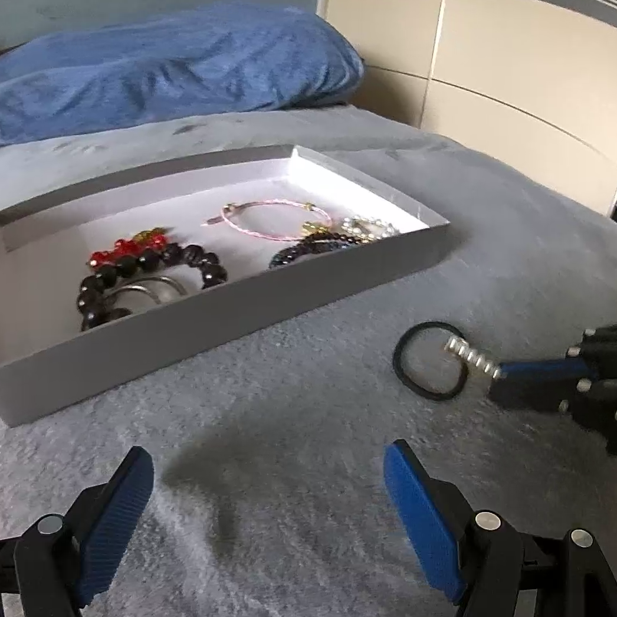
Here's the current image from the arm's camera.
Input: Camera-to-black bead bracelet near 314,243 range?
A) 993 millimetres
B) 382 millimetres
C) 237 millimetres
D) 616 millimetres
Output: C
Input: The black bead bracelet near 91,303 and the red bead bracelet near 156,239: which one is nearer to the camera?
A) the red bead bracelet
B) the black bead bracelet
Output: B
